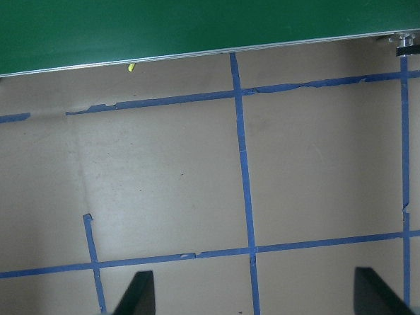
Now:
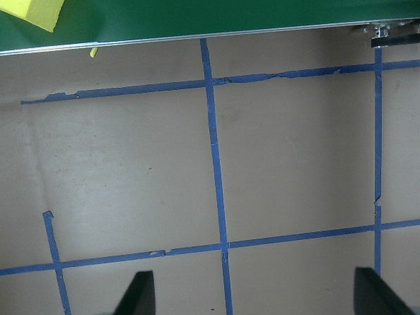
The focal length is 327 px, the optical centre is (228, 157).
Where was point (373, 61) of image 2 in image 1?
[399, 70]
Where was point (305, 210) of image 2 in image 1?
[332, 216]
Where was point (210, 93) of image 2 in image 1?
[239, 103]
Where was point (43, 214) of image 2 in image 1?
[83, 216]
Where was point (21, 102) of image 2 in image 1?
[66, 113]
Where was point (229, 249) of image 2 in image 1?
[257, 253]
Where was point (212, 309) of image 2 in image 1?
[240, 312]
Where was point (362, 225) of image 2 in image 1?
[390, 232]
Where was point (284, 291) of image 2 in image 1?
[311, 296]
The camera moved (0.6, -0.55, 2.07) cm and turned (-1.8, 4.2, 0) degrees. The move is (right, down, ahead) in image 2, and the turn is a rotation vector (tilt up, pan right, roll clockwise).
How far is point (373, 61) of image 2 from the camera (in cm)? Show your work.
Match in image 1: (399, 70)
Lens distortion: small
Without the rotation = (399, 70) rotated by (1.8, -4.2, 0) degrees = (371, 62)
Disparity in x = 371 - 373 = -2 px, too small to triangulate
Estimated depth ≈ 46.1 cm
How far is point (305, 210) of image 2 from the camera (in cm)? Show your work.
Match in image 1: (332, 216)
Lens distortion: small
Without the rotation = (332, 216) rotated by (1.8, -4.2, 0) degrees = (306, 204)
Disparity in y = 204 - 210 = -6 px, too small to triangulate
Estimated depth ≈ 49.5 cm
